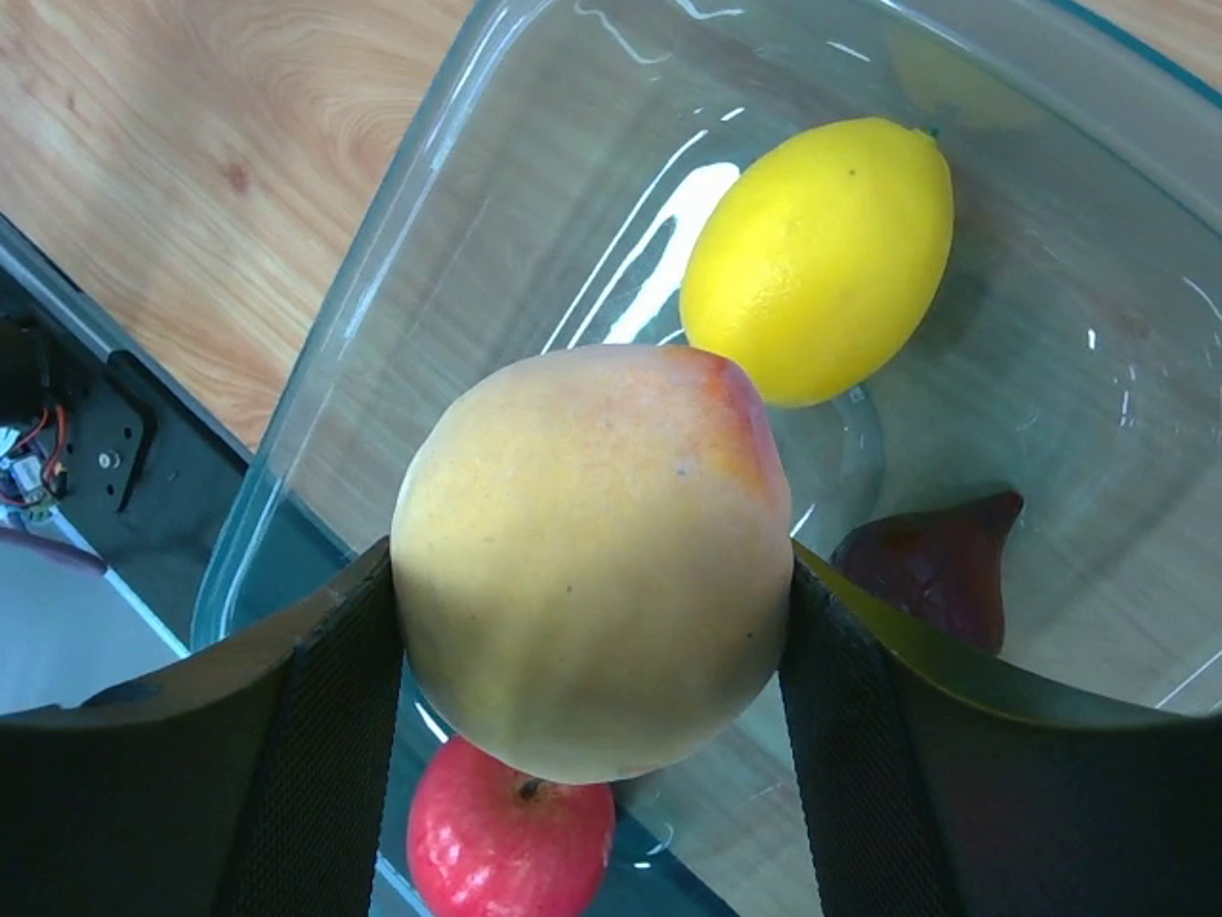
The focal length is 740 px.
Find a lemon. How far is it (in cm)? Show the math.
Position in the image: (816, 266)
Endpoints: (736, 183), (918, 322)
Apparent span = √((918 − 736)² + (322 − 183)²) = 229 px
Physical span ≈ 6.2 cm
Depth = focal length × physical span / apparent span = 740 × 6.2 / 229 = 20.0 cm
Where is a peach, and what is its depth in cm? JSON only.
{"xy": [592, 554], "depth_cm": 10.7}
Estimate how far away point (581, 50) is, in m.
0.27
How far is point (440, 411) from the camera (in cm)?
32.4
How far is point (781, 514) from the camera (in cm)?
11.8
